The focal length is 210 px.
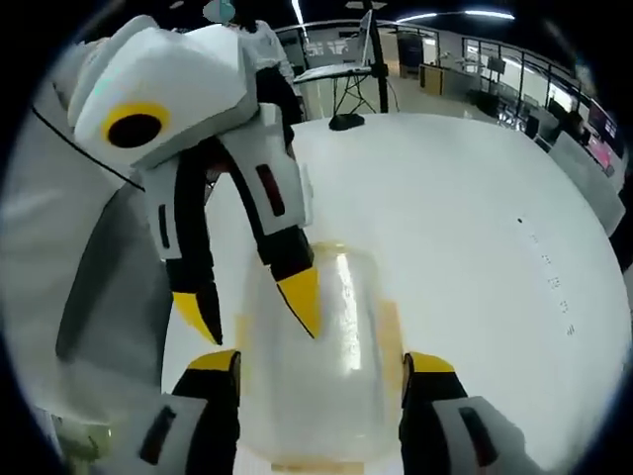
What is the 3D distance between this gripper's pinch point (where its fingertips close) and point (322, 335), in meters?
0.09

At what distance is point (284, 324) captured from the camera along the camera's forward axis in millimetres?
221

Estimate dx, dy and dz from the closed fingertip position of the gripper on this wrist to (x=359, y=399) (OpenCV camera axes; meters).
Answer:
(0.029, 0.085, 0.034)

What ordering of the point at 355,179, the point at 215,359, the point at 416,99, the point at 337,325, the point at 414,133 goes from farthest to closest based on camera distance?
the point at 416,99, the point at 414,133, the point at 355,179, the point at 337,325, the point at 215,359

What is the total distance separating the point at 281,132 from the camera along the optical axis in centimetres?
8.8

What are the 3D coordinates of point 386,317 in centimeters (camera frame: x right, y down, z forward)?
(7.3, 6.8, 20.5)

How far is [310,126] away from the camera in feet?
1.76

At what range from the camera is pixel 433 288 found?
8.31 inches

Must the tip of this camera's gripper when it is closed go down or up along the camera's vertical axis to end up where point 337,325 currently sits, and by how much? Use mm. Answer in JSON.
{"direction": "down", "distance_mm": 21}

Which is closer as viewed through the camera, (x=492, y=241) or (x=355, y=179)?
(x=492, y=241)

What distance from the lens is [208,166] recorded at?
11.7 centimetres

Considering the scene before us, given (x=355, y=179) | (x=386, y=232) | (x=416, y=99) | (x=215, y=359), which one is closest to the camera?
(x=215, y=359)

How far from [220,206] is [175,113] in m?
0.35

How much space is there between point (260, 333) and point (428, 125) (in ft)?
2.15

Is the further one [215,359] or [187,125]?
[215,359]

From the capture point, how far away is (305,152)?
0.43 m

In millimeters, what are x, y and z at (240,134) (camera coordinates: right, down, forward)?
(-38, -59, 86)

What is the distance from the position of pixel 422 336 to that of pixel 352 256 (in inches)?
5.02

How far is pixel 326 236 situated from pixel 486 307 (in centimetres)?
22.9

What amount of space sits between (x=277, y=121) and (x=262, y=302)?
0.670ft

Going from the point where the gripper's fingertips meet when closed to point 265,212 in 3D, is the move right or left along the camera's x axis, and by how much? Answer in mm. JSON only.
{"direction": "left", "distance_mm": 37}

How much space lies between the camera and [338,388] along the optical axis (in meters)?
0.17

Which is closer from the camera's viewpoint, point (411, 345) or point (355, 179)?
point (411, 345)

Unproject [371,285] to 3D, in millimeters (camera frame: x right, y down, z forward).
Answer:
(61, 37, 230)

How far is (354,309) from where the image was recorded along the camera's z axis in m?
0.22

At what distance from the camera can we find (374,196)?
0.31 m

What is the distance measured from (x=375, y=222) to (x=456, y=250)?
121mm
